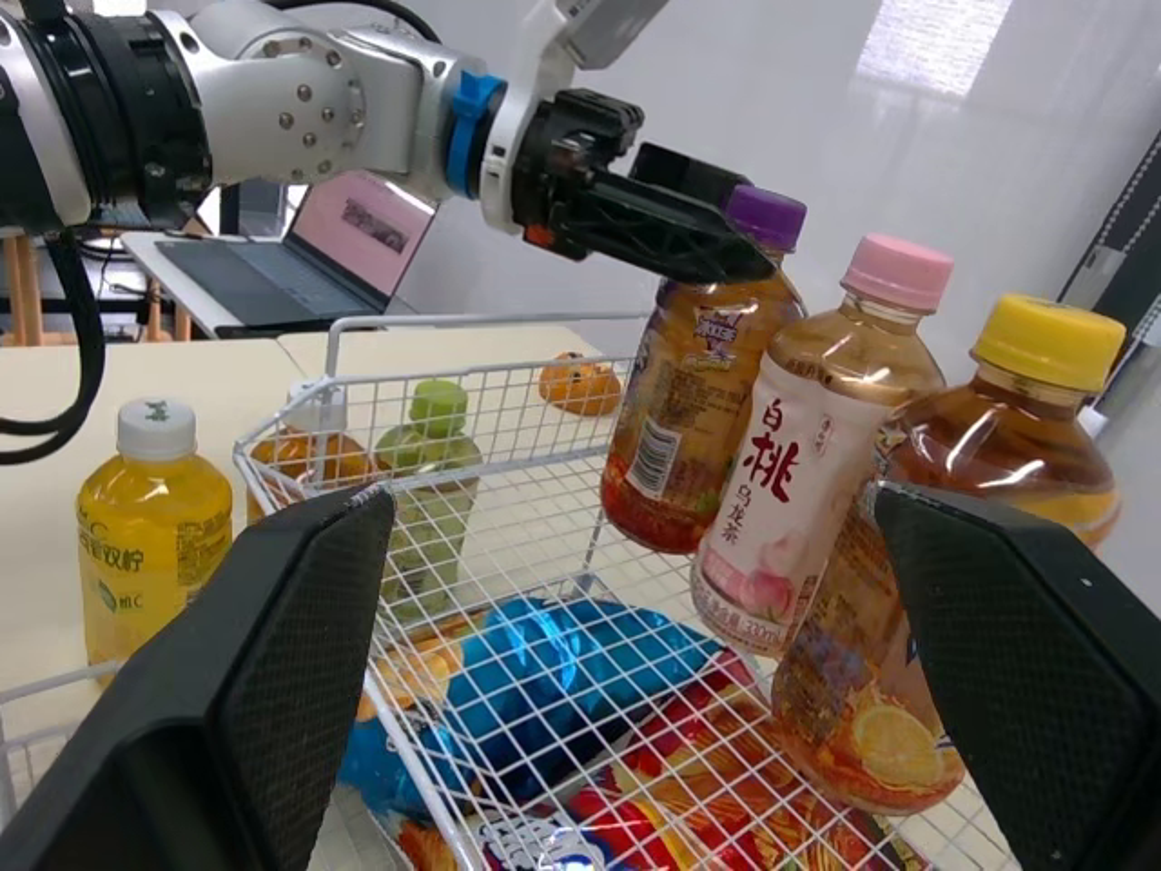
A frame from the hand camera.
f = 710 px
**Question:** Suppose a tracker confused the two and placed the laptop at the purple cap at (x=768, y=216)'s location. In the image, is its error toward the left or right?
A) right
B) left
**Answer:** A

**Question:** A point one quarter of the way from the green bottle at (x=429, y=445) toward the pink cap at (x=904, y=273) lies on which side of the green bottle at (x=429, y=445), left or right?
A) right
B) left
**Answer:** A

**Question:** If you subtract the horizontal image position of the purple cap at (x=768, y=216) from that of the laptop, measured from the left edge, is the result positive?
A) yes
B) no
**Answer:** B

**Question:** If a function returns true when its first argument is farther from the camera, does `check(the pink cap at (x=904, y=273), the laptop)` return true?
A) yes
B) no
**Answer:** B

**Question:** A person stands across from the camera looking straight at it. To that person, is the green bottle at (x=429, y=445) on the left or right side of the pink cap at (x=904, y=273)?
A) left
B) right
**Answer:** B

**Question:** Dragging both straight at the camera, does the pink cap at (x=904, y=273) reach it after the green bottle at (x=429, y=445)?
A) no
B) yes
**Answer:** A

